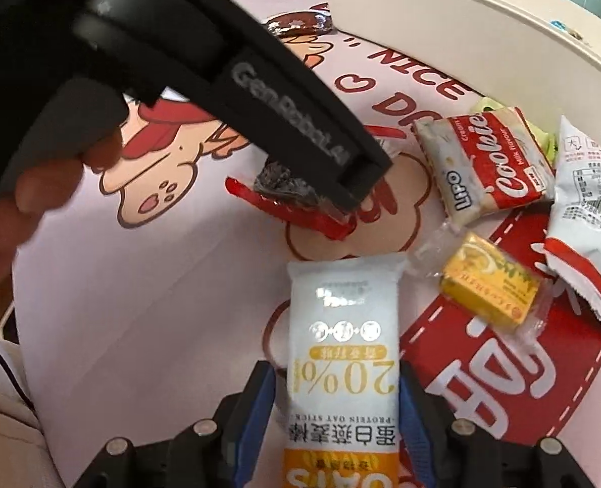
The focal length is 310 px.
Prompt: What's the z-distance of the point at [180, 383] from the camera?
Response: Approximately 131 mm.

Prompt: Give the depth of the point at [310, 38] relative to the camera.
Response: 268 mm.

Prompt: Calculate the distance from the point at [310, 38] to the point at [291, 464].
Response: Roughly 342 mm in a straight line.

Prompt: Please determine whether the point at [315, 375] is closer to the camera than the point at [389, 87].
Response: Yes

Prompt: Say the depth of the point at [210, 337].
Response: Somewhere near 139 mm.

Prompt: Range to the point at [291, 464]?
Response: Somewhere near 93 mm.

